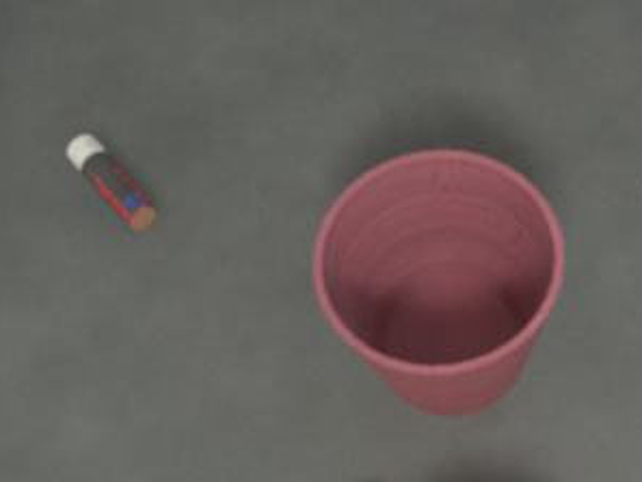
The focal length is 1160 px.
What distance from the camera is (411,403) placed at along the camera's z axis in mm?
457

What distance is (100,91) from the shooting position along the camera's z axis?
56.8 centimetres

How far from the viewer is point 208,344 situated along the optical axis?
1.629 feet

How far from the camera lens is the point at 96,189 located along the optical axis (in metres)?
0.53
